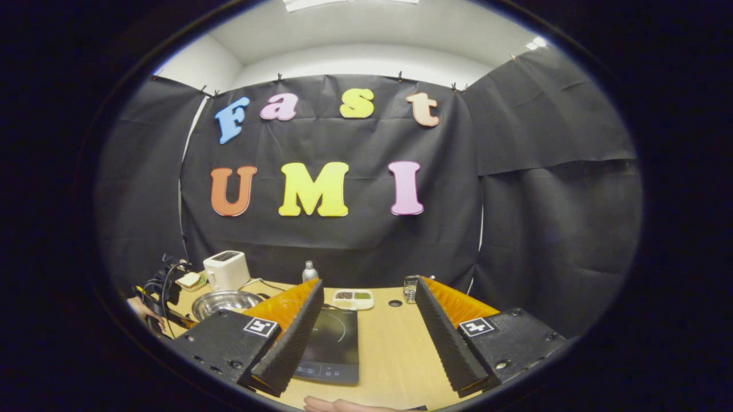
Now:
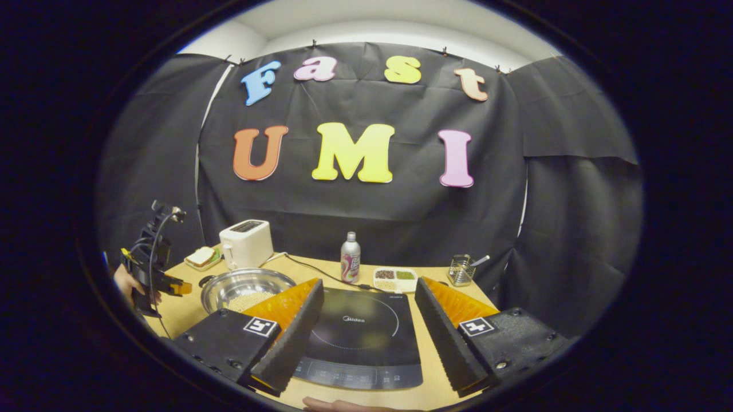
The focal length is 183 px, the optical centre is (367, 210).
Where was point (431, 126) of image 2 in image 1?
[383, 158]
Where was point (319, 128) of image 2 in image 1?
[283, 168]
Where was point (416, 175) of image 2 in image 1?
[370, 207]
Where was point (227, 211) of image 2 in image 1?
[208, 242]
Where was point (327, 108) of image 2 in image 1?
[289, 148]
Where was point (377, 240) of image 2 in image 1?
[337, 266]
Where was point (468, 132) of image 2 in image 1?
[417, 161]
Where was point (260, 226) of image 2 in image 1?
[237, 256]
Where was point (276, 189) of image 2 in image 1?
[249, 223]
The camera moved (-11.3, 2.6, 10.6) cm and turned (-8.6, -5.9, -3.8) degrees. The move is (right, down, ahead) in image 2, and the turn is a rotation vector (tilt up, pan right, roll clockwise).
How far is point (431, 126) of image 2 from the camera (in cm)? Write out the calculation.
Match in image 1: (383, 158)
Lens distortion: too large to triangulate
Depth by eye ≈ 75.4 cm
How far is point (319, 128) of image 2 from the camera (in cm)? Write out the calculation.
Match in image 1: (283, 168)
Lens distortion: too large to triangulate
Depth by eye ≈ 78.3 cm
